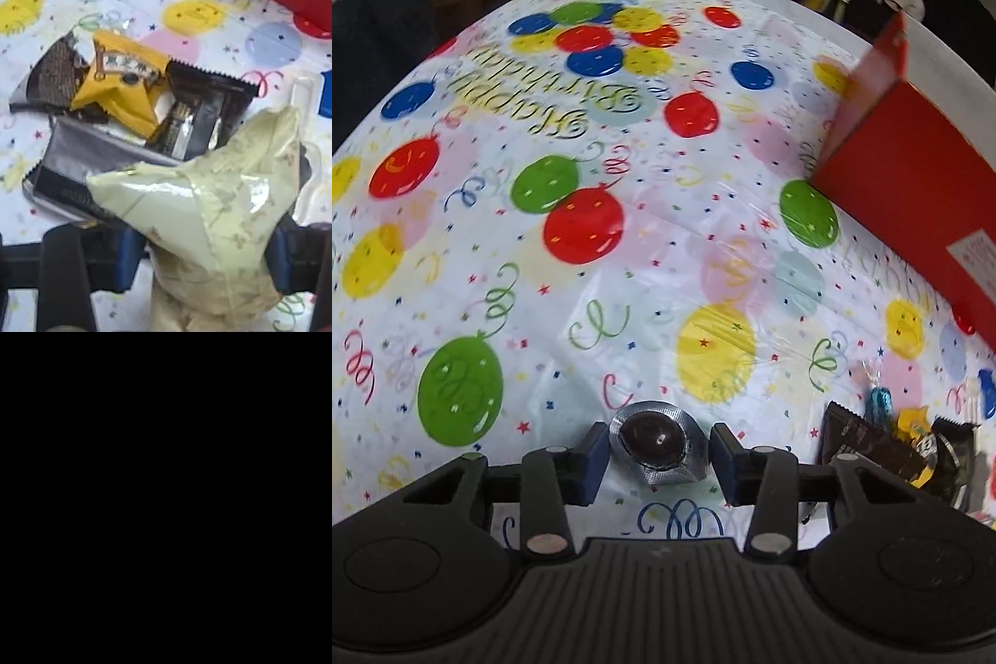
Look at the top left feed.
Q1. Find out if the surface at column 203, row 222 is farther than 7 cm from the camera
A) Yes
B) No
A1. A) Yes

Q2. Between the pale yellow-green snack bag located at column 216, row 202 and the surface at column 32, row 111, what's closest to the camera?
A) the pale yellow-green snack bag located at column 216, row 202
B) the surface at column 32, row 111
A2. A) the pale yellow-green snack bag located at column 216, row 202

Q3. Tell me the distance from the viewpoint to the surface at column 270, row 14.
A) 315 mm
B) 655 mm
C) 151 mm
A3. A) 315 mm

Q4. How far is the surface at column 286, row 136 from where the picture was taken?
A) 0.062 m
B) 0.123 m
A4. B) 0.123 m

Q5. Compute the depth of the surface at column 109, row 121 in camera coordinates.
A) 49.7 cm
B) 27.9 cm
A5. B) 27.9 cm

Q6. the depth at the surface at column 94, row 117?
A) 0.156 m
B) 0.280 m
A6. B) 0.280 m

